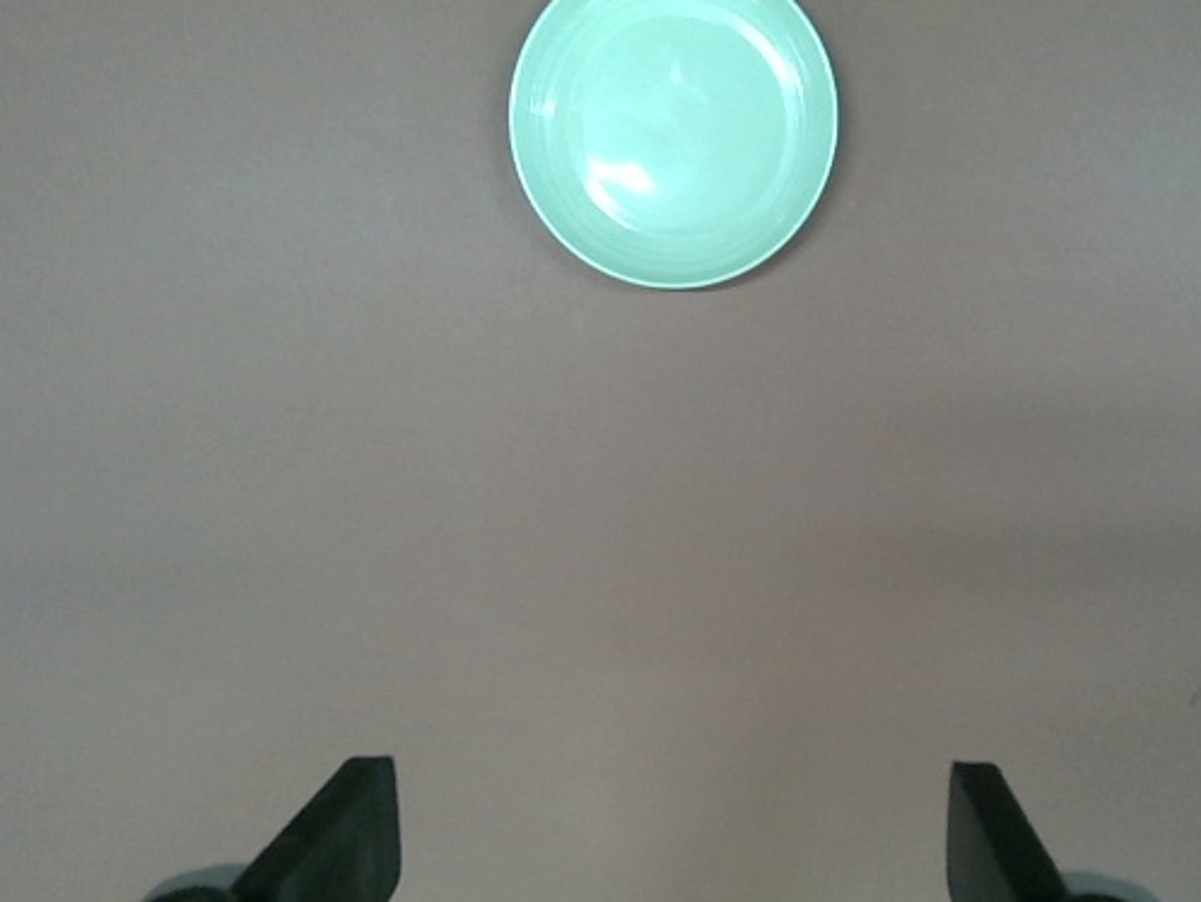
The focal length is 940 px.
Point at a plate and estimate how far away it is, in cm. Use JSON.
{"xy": [671, 95], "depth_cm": 58.3}
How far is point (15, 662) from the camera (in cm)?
65.9
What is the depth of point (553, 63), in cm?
57.1
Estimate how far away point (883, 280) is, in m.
0.604
